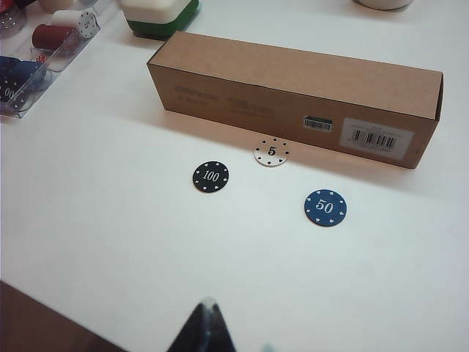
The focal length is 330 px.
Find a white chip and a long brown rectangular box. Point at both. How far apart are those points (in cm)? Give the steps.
White chip: pixel (272, 152), depth ≈ 35.6 cm
Long brown rectangular box: pixel (293, 92), depth ≈ 31.3 cm
Gap in the image plane ≈ 5.5 cm
Depth gap = 35.6 - 31.3 = 4.3 cm
Distance = sqrt(gap in the image plane^2 + depth gap^2) = sqrt(5.5^2 + 4.3^2) = 7.0 cm
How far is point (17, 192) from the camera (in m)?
0.37
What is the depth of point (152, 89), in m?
0.44
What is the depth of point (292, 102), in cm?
32.2
